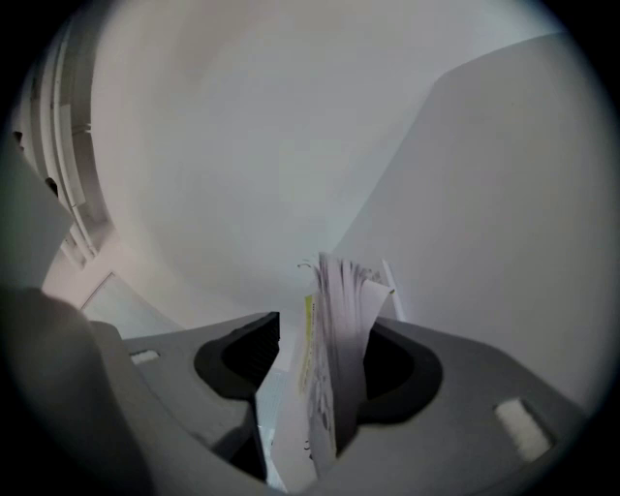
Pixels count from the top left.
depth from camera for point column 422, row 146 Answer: Approximately 20.0cm.
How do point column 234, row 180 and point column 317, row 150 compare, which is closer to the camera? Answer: Point column 317, row 150.
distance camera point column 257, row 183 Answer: Approximately 42.9cm.
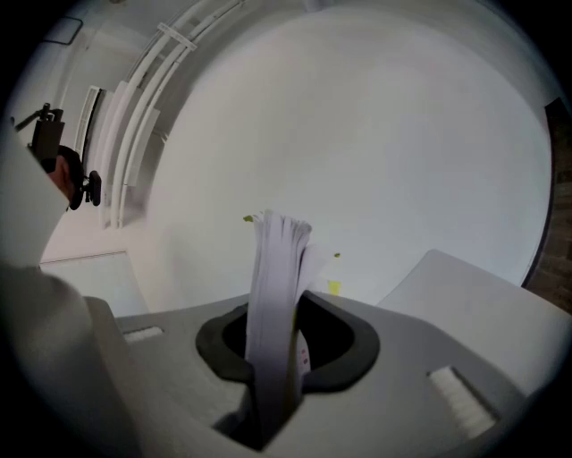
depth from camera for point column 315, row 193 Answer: Approximately 53.3cm.
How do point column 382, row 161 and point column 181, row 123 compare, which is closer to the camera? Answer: Point column 382, row 161.
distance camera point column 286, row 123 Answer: Approximately 53.6cm.
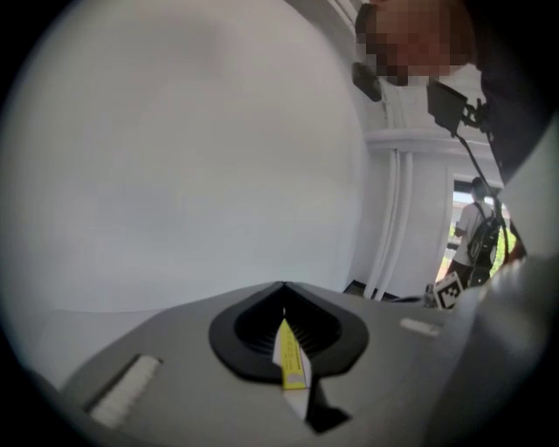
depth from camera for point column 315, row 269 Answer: Approximately 85.2cm.
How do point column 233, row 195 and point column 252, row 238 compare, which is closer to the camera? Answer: Point column 233, row 195.
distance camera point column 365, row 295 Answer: Approximately 148.3cm.
